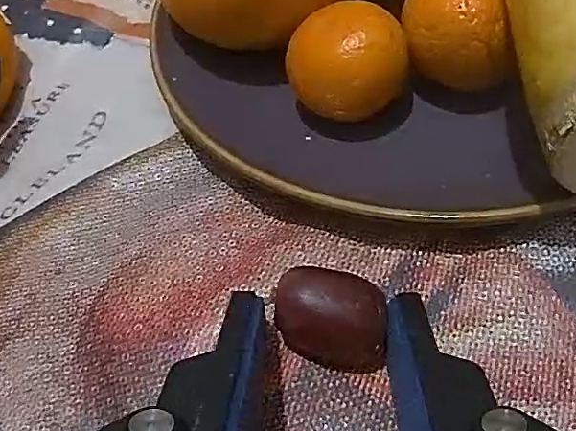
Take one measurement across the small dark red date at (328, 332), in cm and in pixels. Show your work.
Real size ≈ 2.0 cm
Endpoints: (327, 367), (332, 270)
Apparent size = √((332 - 327)² + (367 - 270)²) = 97 px
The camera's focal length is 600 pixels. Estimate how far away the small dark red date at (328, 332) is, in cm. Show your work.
Depth = focal length × real size / apparent size = 600 × 2.0 / 97 = 12.4 cm
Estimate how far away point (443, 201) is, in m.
0.132
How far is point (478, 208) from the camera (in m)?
0.128
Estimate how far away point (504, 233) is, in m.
0.135
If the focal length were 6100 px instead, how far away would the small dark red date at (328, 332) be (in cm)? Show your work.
Depth = focal length × real size / apparent size = 6100 × 2.0 / 97 = 125.8 cm
